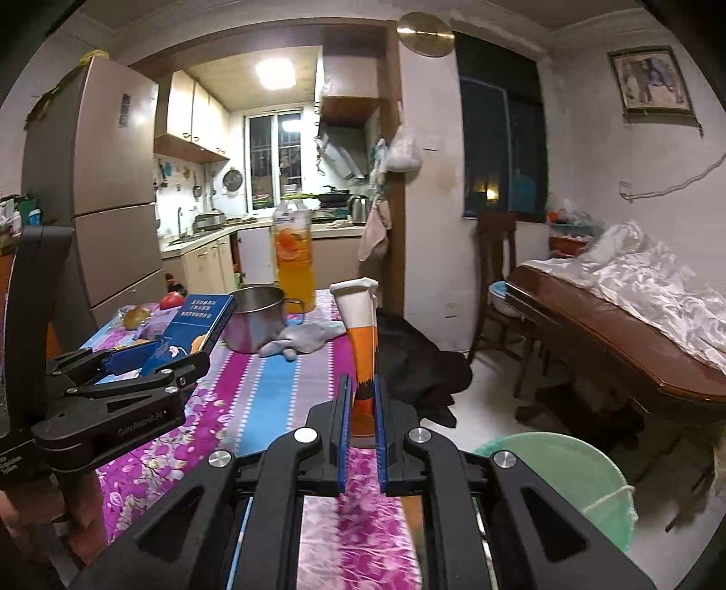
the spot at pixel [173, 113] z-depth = 131 cm
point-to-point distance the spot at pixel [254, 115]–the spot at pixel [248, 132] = 24 cm
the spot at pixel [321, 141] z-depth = 229 cm
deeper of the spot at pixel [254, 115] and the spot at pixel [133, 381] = the spot at pixel [254, 115]
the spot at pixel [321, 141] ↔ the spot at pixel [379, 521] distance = 279 cm
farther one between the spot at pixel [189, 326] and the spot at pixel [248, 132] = the spot at pixel [248, 132]
